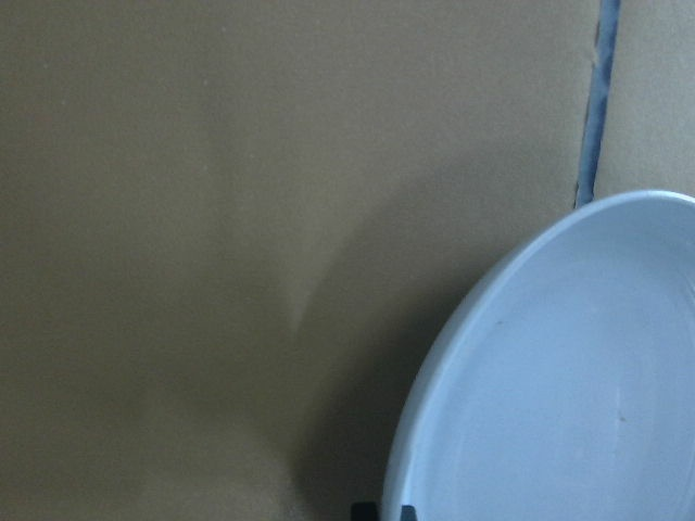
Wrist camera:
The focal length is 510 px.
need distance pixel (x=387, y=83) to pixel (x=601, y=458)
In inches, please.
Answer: ~6.7in.
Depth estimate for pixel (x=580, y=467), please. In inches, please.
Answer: ~7.9in.
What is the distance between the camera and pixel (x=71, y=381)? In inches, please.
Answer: ~5.2in.
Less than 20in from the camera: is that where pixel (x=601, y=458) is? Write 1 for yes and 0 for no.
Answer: 1
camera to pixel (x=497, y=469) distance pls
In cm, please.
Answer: ~18.5cm.
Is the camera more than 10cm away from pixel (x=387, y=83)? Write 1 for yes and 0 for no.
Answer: 1
